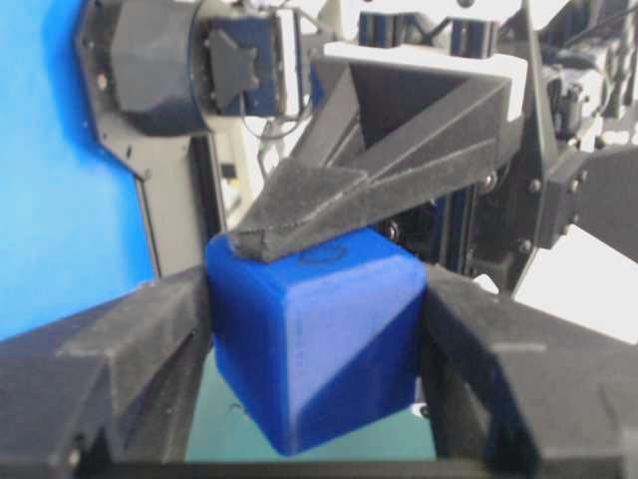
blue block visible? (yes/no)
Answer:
yes
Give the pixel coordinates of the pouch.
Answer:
I can't spot any pouch.
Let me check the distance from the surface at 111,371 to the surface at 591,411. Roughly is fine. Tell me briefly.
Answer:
Approximately 0.06 meters.
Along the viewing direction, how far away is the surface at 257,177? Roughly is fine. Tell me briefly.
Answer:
Around 1.07 meters.
